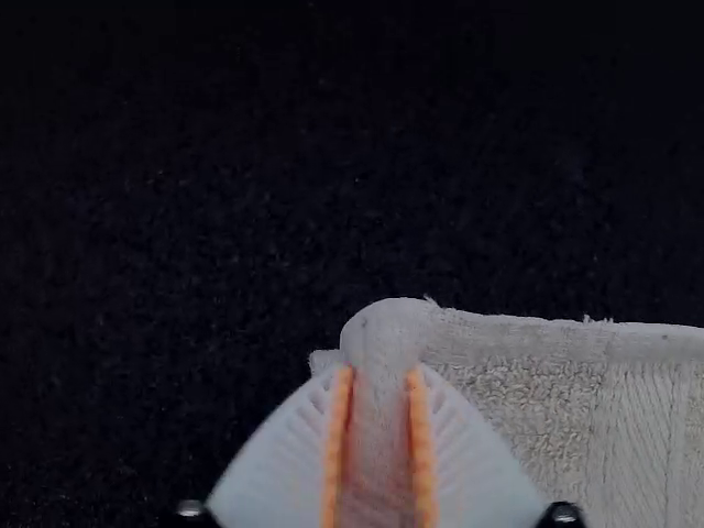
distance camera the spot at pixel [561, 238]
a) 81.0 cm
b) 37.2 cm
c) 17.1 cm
c) 17.1 cm
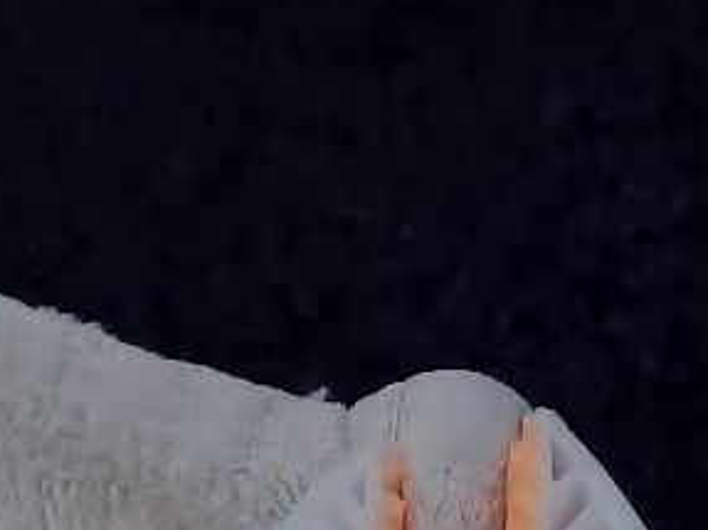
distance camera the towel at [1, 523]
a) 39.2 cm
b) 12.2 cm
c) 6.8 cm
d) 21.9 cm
b) 12.2 cm
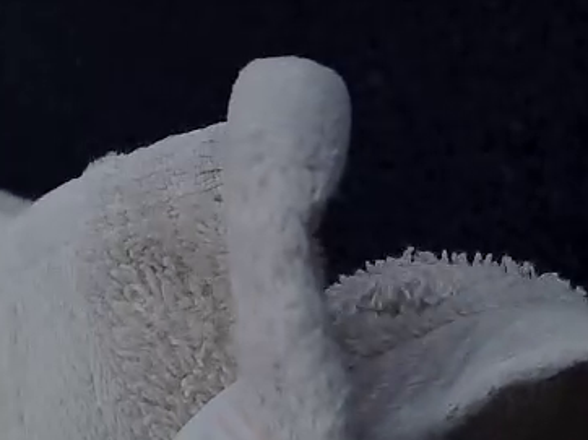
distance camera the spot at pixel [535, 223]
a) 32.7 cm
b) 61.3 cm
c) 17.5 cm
c) 17.5 cm
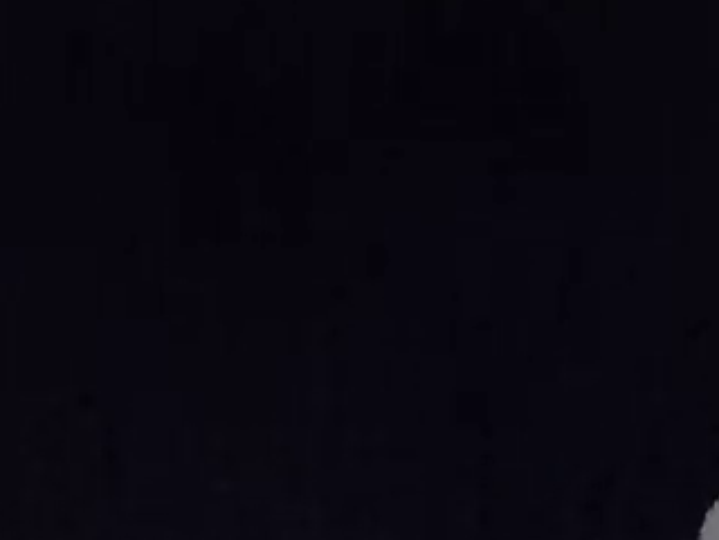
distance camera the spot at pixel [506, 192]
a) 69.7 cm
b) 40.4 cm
b) 40.4 cm
